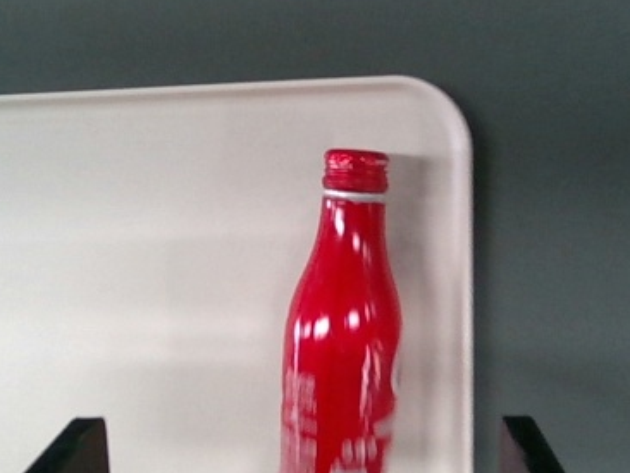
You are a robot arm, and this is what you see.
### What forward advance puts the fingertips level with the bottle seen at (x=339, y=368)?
~121 mm

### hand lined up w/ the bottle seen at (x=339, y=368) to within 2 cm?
nope

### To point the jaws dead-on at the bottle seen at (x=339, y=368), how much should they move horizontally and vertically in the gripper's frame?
right by 10 mm / down by 32 mm

